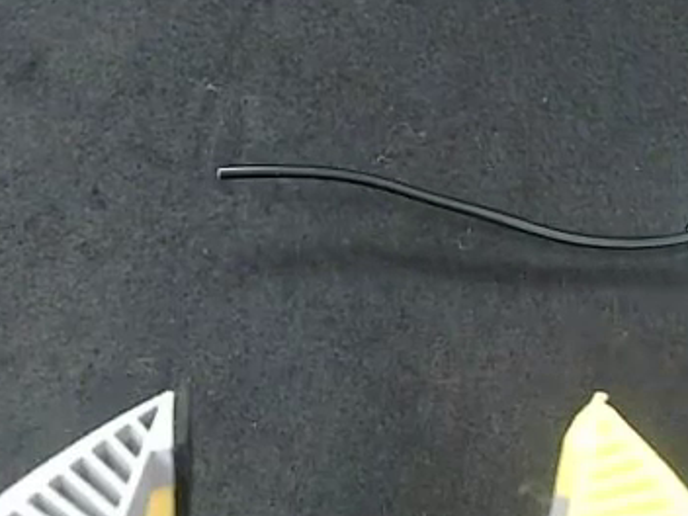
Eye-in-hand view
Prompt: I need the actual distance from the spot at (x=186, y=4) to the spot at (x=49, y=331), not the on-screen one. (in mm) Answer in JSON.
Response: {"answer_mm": 106}

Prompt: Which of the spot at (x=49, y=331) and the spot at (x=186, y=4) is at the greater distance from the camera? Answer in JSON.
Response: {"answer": "spot at (x=186, y=4)"}

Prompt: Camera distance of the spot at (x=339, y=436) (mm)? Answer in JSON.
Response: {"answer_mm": 220}

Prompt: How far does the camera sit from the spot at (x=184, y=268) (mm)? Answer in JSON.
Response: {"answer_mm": 228}

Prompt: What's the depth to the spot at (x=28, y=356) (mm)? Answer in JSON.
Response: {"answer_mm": 211}

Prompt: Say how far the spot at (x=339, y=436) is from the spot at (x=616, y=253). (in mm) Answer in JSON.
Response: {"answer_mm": 94}

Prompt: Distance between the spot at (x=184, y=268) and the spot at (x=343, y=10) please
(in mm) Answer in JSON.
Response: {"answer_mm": 95}

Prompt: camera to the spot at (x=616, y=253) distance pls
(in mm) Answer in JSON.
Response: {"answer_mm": 254}

